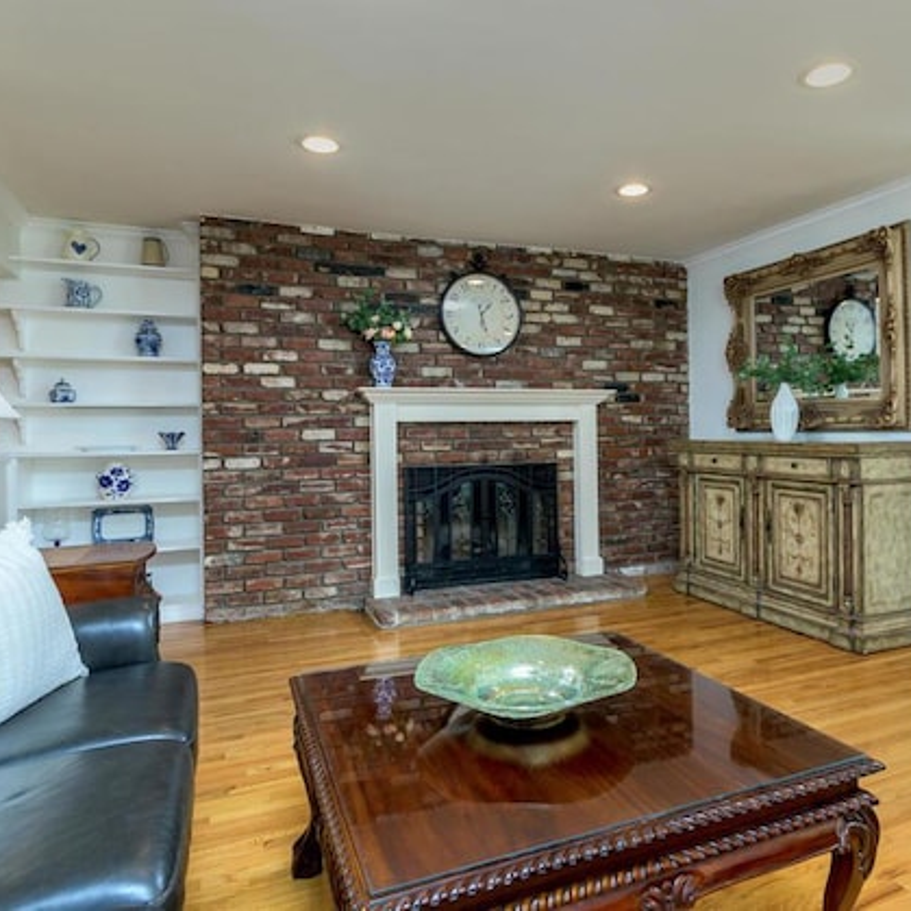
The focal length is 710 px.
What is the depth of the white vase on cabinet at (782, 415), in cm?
420.3
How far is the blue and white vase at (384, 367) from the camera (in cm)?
444.5
